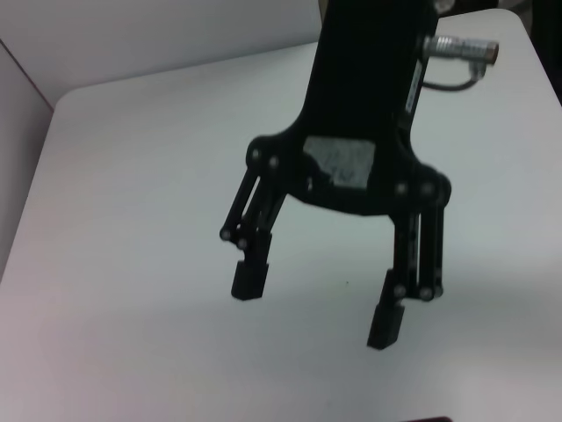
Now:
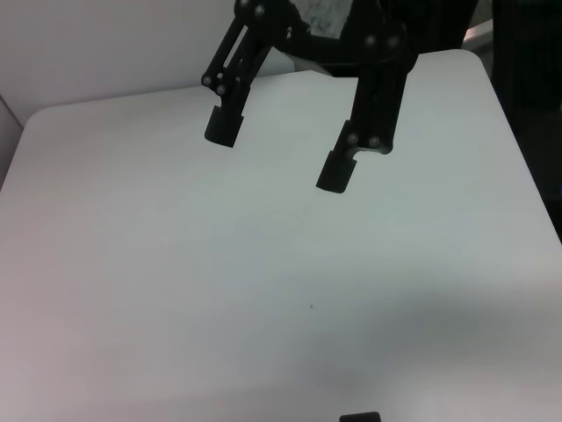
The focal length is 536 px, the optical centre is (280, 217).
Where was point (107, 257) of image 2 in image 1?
[140, 238]
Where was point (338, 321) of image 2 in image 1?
[374, 298]
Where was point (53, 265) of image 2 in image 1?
[88, 247]
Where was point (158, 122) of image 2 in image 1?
[185, 100]
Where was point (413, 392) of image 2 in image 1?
[453, 370]
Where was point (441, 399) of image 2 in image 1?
[482, 377]
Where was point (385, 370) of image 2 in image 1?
[423, 348]
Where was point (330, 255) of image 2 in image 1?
[364, 231]
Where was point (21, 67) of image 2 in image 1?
[48, 48]
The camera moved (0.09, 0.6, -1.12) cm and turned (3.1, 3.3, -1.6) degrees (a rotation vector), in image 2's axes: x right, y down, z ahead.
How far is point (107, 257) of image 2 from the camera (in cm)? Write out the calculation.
In image 1: (140, 238)
Lens distortion: small
With the camera's turn undone = (140, 238) rotated by (-3.1, -3.3, 1.6) degrees = (105, 263)
Parallax in y = 263 - 257 = 6 px, too small to triangulate
Depth: about 59.9 cm
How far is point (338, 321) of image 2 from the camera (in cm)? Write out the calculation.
In image 1: (374, 298)
Lens distortion: small
With the camera's turn undone = (374, 298) rotated by (-3.1, -3.3, 1.6) degrees = (341, 329)
Parallax in y = 329 - 321 = 8 px, too small to triangulate
Depth: about 53.6 cm
